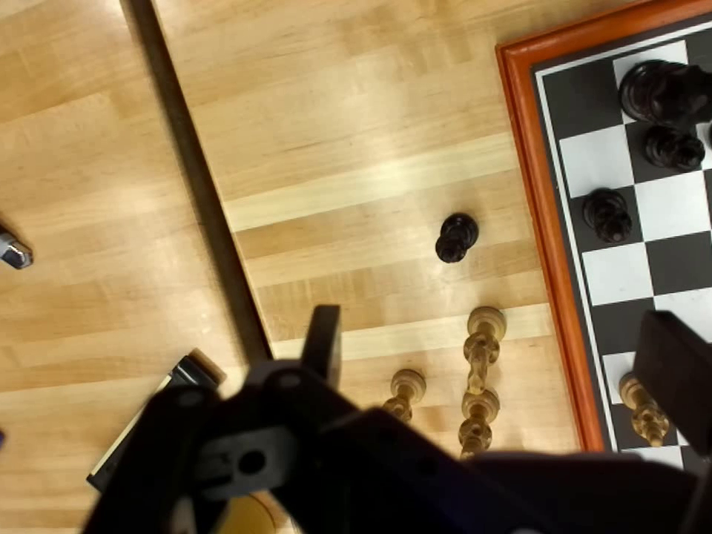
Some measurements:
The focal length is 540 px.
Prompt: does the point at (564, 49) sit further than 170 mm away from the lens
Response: Yes

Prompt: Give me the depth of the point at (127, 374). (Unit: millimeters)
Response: 569 mm

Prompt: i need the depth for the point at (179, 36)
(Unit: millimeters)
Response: 431 mm

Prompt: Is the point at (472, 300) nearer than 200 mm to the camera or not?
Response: No

